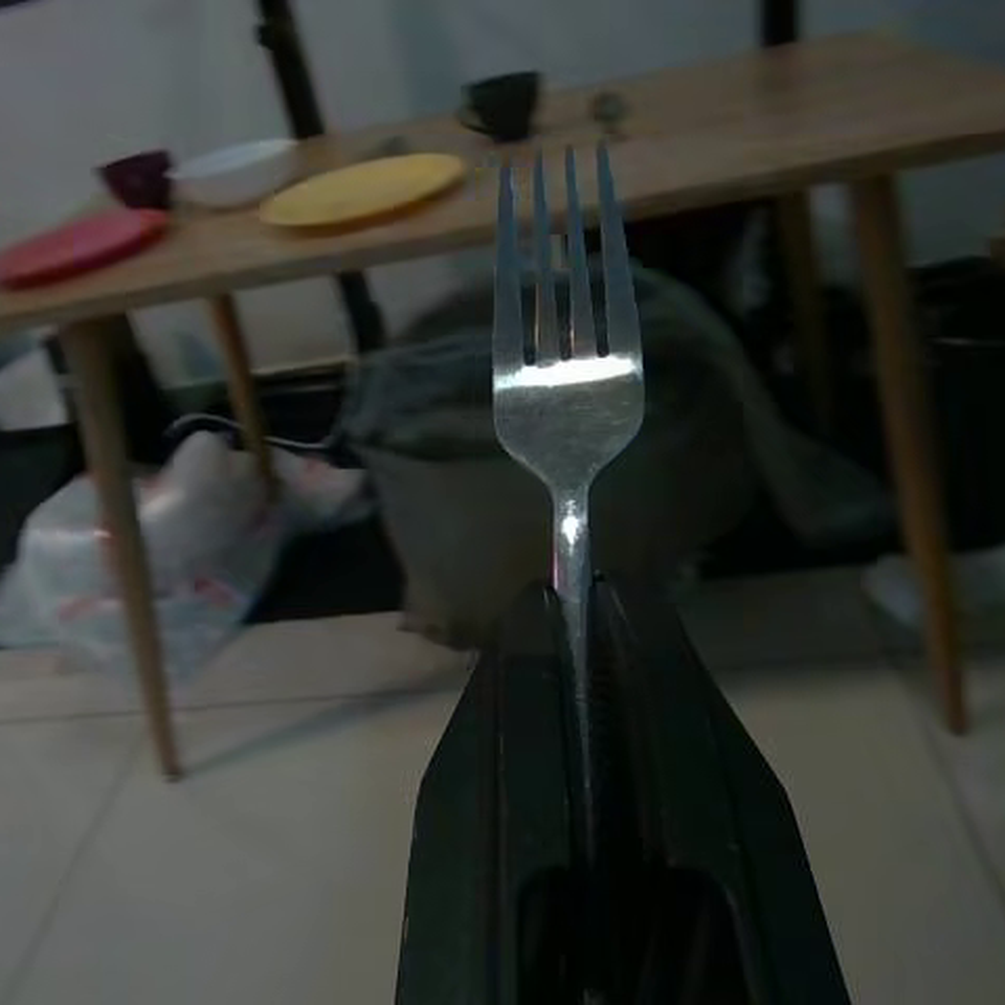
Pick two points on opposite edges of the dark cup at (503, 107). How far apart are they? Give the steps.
Real span ≈ 8.2 cm
Edge pixels: (463, 107), (537, 107)
Span in the image = 537 − 463 = 74 px
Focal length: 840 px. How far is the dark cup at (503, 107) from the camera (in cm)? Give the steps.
Depth = focal length × real span ÷ span in the image = 840 × 8.2 ÷ 74 = 93.1 cm
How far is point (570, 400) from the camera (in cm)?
11.8
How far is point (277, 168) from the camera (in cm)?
94.8
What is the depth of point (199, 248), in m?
0.84
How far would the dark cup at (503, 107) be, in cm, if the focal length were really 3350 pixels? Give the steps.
Depth = focal length × real span ÷ span in the image = 3350 × 8.2 ÷ 74 = 371.2 cm
